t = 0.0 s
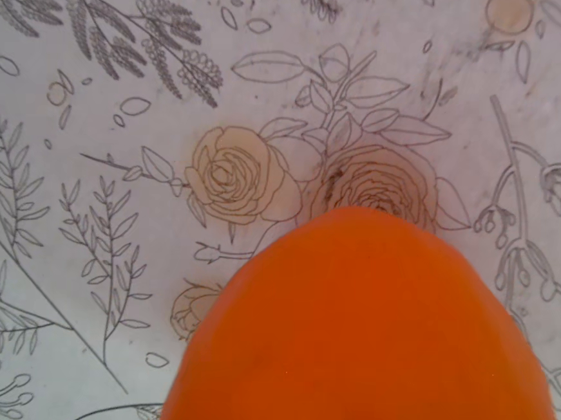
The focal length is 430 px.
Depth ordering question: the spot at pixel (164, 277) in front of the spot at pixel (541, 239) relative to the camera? No
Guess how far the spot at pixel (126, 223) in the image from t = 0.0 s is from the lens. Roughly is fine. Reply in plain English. The depth at the spot at pixel (126, 223) in the image from t = 0.0 s is 135 millimetres.
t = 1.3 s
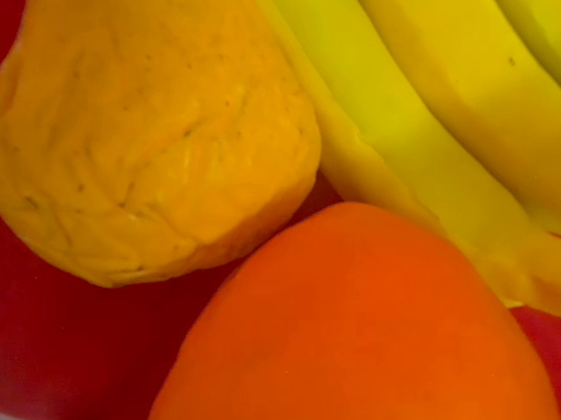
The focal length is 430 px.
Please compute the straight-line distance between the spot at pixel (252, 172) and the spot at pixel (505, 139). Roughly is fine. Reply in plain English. The spot at pixel (252, 172) and the spot at pixel (505, 139) are 62 millimetres apart.
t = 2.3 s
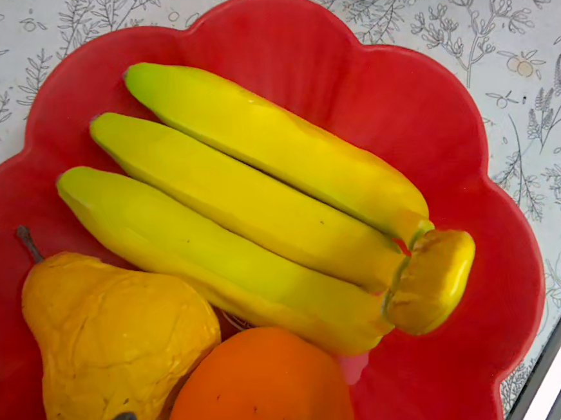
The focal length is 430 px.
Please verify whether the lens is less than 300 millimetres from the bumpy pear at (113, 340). Yes
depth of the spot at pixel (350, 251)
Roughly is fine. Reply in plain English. The spot at pixel (350, 251) sits 199 millimetres from the camera.
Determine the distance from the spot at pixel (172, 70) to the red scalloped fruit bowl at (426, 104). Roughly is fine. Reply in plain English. The segment joining the spot at pixel (172, 70) and the red scalloped fruit bowl at (426, 104) has a length of 125 millimetres.
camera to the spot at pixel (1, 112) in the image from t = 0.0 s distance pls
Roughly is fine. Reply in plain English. The z-distance from the camera to the spot at pixel (1, 112) in the image from t = 0.0 s is 139 millimetres.
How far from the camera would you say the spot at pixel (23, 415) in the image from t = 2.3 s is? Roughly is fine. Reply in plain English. The distance from the camera to the spot at pixel (23, 415) in the image from t = 2.3 s comes out to 203 millimetres.
